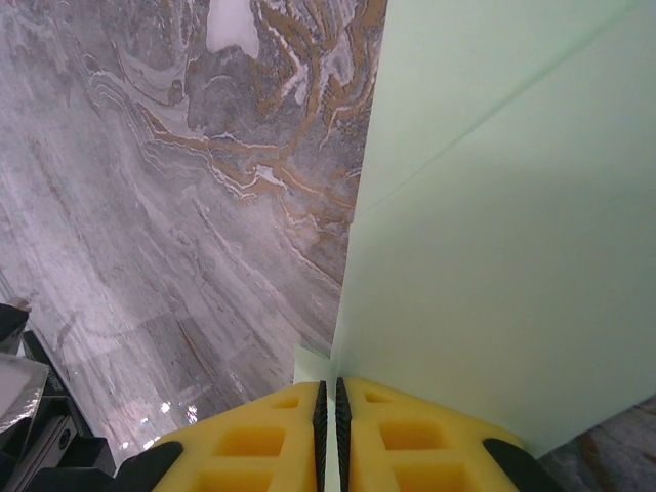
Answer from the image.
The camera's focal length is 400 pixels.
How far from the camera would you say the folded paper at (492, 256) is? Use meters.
0.062 m
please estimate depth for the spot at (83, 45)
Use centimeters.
15.6 cm
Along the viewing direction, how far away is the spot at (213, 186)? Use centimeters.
11.5 cm
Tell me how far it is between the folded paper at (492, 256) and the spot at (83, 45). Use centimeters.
17.4 cm
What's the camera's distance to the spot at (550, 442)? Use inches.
2.5 in
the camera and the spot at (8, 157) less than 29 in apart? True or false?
true
